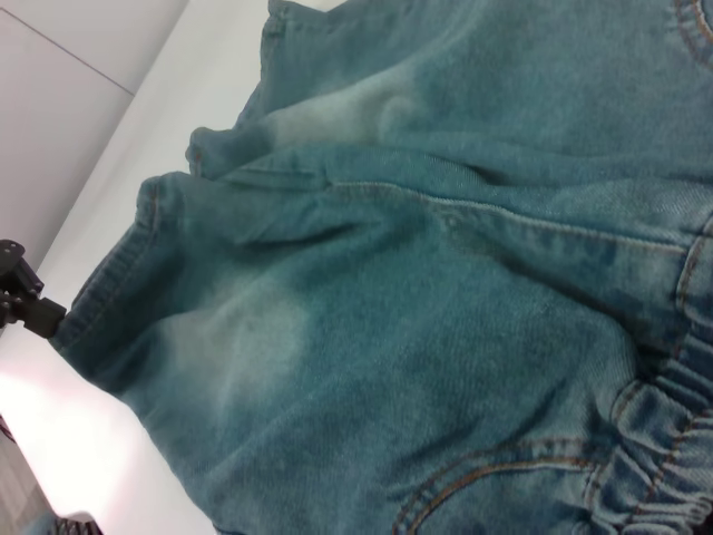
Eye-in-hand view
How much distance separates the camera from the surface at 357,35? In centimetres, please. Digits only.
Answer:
49.3
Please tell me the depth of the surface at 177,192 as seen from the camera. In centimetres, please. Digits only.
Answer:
52.8
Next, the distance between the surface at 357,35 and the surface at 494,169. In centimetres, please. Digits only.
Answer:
23.6
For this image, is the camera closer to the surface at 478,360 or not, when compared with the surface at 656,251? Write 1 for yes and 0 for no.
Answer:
0
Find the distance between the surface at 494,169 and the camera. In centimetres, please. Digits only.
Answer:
30.4
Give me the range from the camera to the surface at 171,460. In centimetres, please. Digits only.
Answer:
41.0
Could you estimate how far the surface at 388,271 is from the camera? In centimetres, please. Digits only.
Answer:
34.3
